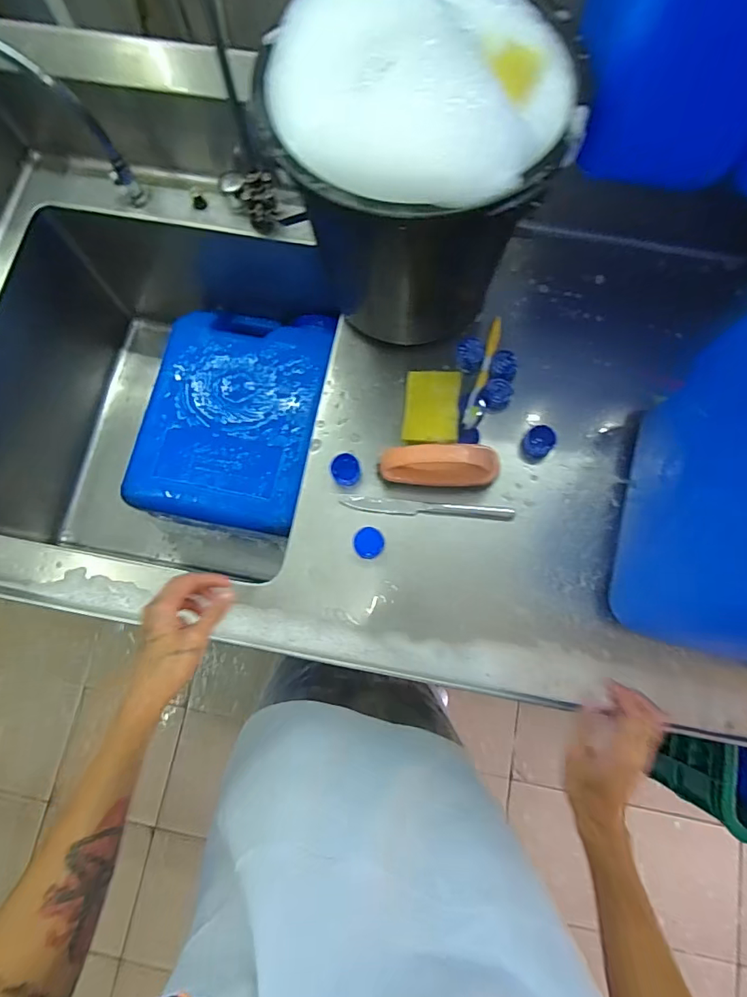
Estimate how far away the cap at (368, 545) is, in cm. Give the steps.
Edge pixels: (368, 526), (369, 560)
True size across the view ≈ 4.3 cm
Apparent size = √((369 - 368)² + (560 - 526)²) = 34 px
Focal length ≈ 490 px
Distance = focal length · true size / apparent size = 490 · 4.3 / 34 = 62.0 cm
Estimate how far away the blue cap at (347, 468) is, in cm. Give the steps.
Edge pixels: (345, 452), (345, 488)
True size across the view ≈ 4.6 cm
Apparent size = 488 - 452 = 36 px
Distance = focal length · true size / apparent size = 490 · 4.6 / 36 = 62.6 cm
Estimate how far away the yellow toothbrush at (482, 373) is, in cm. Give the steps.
Edge pixels: (499, 317), (469, 428)
True size across the view ≈ 15.3 cm
Apparent size = √((499 - 469)² + (428 - 317)²) = 115 px
Distance = focal length · true size / apparent size = 490 · 15.3 / 115 = 65.2 cm
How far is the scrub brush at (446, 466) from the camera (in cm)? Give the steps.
Edge pixels: (378, 466), (500, 466)
True size across the view ≈ 15.5 cm
Apparent size = 500 - 378 = 122 px
Distance = focal length · true size / apparent size = 490 · 15.5 / 122 = 62.3 cm
